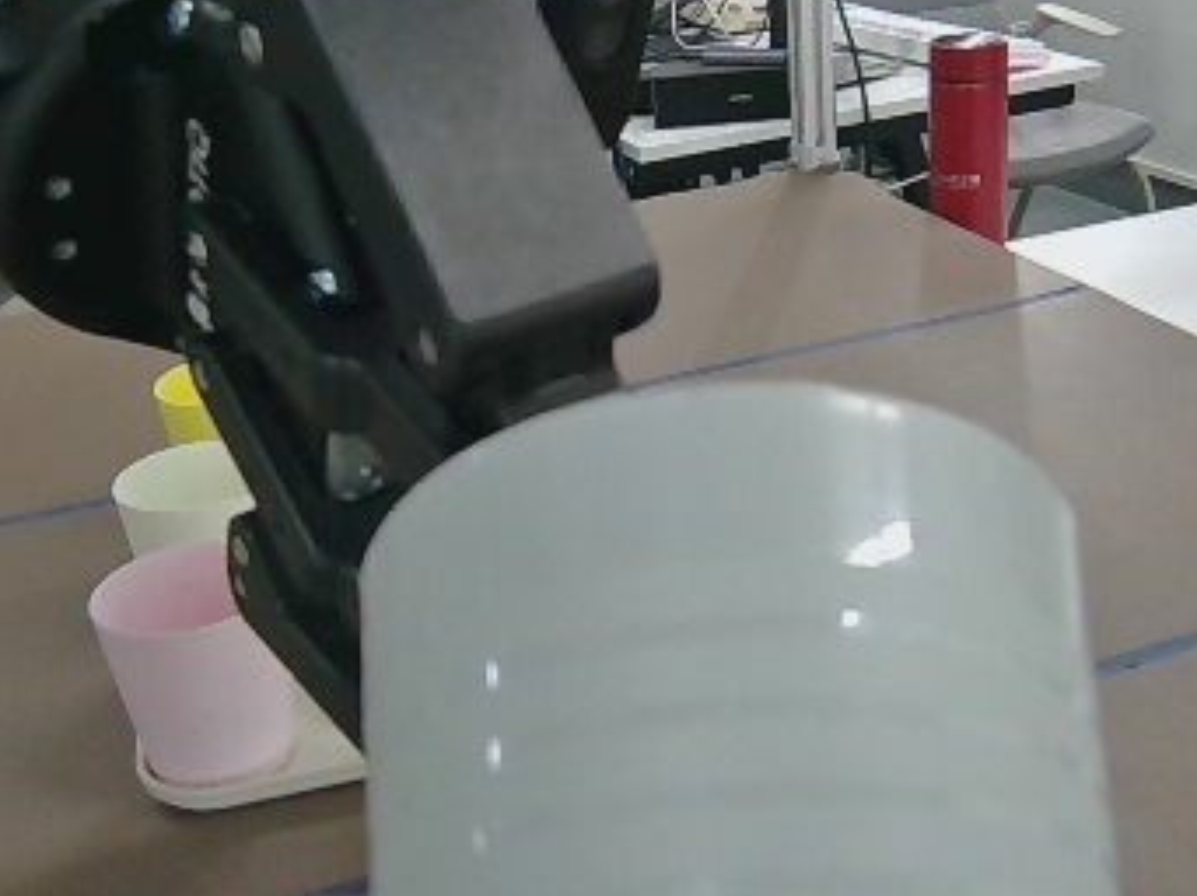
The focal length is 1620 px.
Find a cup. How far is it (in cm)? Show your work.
Position in the image: (204, 687)
Edge pixels: (153, 550), (239, 780)
Size in the image = √((239 − 153)² + (780 − 550)²) = 246 px
Real size ≈ 10.1 cm
Depth = focal length × real size ÷ size in the image = 1620 × 10.1 ÷ 246 = 66.5 cm
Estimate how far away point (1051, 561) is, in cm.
16.1
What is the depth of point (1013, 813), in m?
0.141
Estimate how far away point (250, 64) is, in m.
0.232
